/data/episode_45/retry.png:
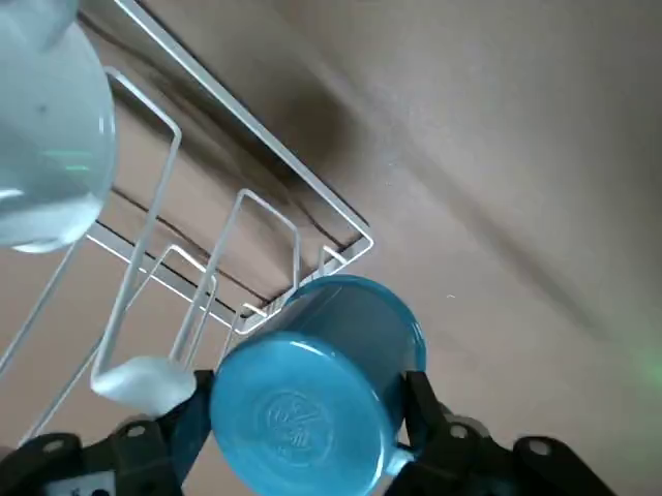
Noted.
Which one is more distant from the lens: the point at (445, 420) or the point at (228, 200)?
The point at (228, 200) is the farther one.
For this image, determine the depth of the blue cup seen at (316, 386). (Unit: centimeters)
Maybe 12.6 centimetres.
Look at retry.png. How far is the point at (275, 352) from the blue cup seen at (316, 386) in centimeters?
approx 1.7 centimetres
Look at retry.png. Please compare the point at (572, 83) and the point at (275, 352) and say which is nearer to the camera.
The point at (275, 352) is in front.
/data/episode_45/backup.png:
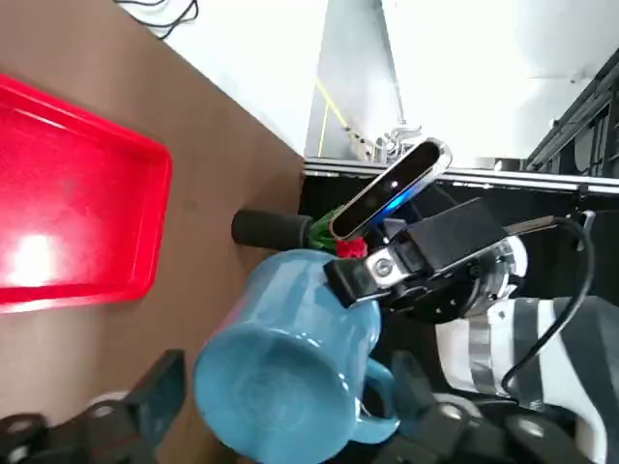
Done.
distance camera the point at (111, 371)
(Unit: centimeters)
Looks like 63.1 centimetres.
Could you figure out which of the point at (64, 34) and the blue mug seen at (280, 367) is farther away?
Probably the point at (64, 34).
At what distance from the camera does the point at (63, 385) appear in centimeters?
Estimated at 54.8 centimetres.
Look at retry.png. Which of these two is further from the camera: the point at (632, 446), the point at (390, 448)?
The point at (632, 446) is the farther one.
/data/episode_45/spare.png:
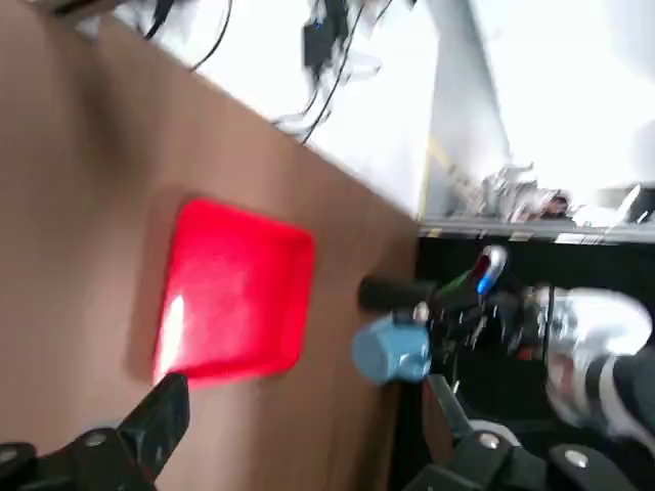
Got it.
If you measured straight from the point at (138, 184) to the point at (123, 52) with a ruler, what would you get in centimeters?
Looks like 15.5 centimetres.
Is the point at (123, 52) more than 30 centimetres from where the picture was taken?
yes
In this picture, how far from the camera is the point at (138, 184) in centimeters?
Estimated at 49.5 centimetres.
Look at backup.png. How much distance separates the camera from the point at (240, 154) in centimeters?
92.8 centimetres from the camera.
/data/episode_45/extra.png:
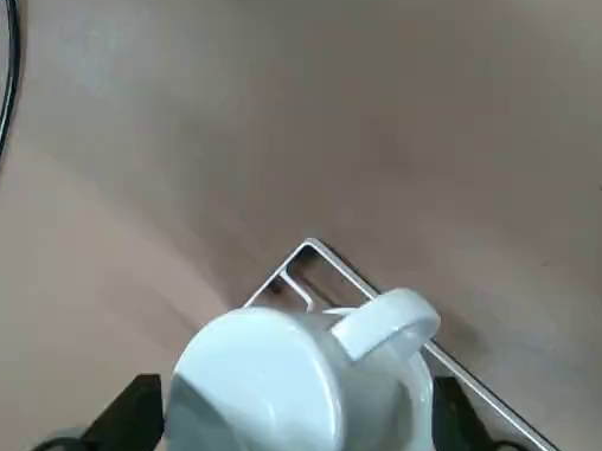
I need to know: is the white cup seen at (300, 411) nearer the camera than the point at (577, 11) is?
yes
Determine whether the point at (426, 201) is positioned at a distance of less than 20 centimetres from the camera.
no
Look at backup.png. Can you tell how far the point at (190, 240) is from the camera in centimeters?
That's 78.5 centimetres.
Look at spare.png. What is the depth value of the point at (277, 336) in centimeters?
Depth: 76.1 centimetres.
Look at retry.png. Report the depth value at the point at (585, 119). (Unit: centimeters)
It's roughly 22.9 centimetres from the lens.
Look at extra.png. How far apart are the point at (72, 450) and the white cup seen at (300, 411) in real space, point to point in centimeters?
Looks like 5.3 centimetres.
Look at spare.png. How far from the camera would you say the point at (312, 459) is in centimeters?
About 90.3 centimetres.
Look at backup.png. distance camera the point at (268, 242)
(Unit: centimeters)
About 92.8 centimetres from the camera.
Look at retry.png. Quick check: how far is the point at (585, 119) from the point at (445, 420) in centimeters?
approx 20.7 centimetres
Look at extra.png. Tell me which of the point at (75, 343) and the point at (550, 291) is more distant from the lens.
I'd go with the point at (75, 343).
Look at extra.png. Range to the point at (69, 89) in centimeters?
The point at (69, 89) sits about 28.8 centimetres away.
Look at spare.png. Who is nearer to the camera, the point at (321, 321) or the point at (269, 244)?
That's the point at (269, 244).
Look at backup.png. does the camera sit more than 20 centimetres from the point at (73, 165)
yes
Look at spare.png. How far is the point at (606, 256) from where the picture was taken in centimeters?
That's 108.0 centimetres.
